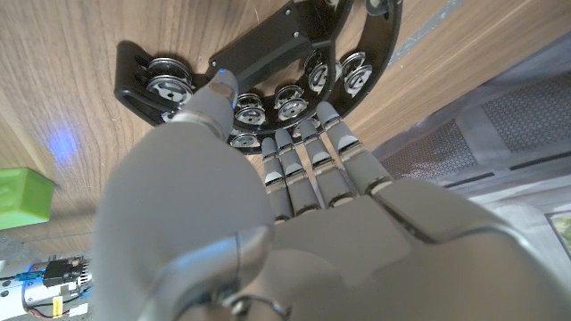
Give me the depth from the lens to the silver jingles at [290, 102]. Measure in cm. 22.4
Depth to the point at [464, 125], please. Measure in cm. 37.5
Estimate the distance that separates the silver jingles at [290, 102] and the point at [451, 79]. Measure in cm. 30.7
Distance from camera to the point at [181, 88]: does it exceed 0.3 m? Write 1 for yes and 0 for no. 0
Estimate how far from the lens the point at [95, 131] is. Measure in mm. 227
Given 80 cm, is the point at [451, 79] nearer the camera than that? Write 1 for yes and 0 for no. 1
